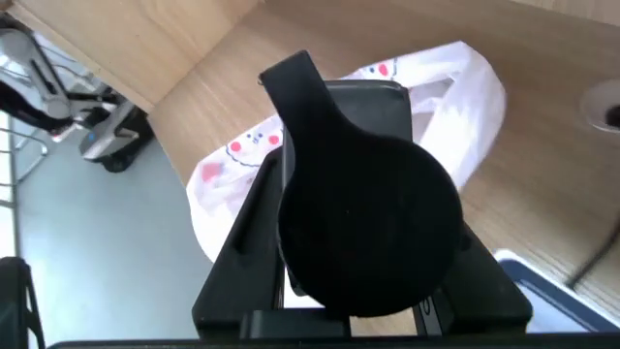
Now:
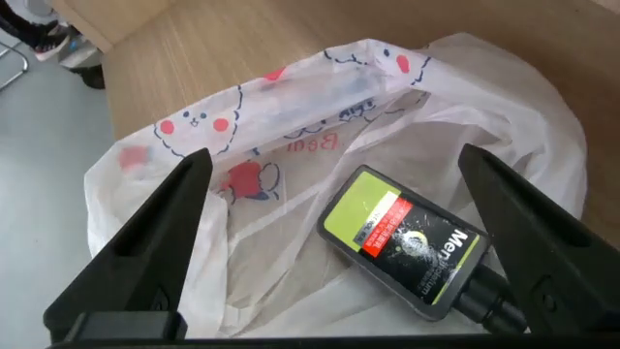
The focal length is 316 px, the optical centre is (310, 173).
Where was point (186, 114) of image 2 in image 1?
[248, 136]
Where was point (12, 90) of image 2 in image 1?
[36, 172]
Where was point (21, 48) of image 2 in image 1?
[39, 135]
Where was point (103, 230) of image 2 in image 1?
[211, 217]
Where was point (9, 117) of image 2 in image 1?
[37, 197]
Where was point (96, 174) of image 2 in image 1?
[193, 186]
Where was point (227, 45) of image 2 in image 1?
[250, 85]
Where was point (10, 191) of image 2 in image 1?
[50, 264]
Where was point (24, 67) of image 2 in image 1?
[43, 151]
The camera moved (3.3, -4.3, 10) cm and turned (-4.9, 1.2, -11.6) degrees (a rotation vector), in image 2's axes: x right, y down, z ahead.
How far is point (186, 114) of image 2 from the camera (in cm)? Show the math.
Match in image 1: (248, 136)
Lens distortion: small
With the camera's turn undone = (248, 136) rotated by (4.9, -1.2, 11.6) degrees = (252, 96)
Shift in x = 252 - 186 = 66 px
Pixels from centre = 252 - 310 = -58 px
Depth = (focal length * move right - pixels from centre * move ahead) / shift = (316 * 3.3 - (-58) * 10) / 66 = (1042.8 - (-580)) / 66 = 1622.8 / 66 = 24.6 cm
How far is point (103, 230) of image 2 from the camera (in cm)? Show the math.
Match in image 1: (211, 217)
Lens distortion: small
With the camera's turn undone = (211, 217) rotated by (4.9, -1.2, 11.6) degrees = (200, 169)
Shift in x = 200 - 103 = 97 px
Pixels from centre = 200 - 310 = -110 px
Depth = (focal length * move right - pixels from centre * move ahead) / shift = (316 * 3.3 - (-110) * 10) / 97 = (1042.8 - (-1100)) / 97 = 2142.8 / 97 = 22.1 cm
